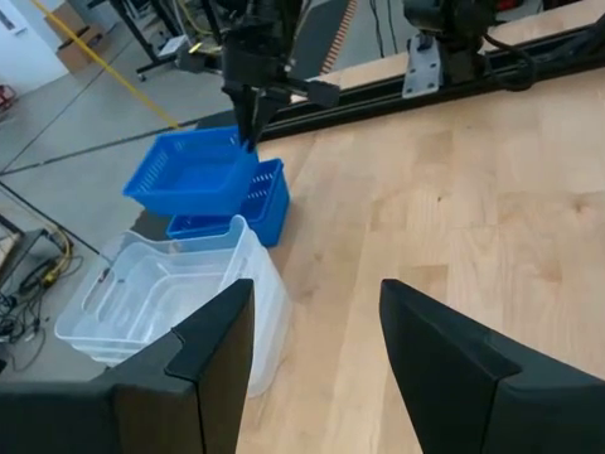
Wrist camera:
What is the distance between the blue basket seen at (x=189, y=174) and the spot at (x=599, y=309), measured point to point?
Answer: My estimate is 18.9 inches.
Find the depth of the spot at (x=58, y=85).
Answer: Roughly 210.6 inches from the viewpoint.
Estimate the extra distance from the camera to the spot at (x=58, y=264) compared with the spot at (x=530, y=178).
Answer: Roughly 77.2 inches farther from the camera.
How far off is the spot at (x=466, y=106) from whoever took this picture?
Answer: I'd say 22.0 inches.
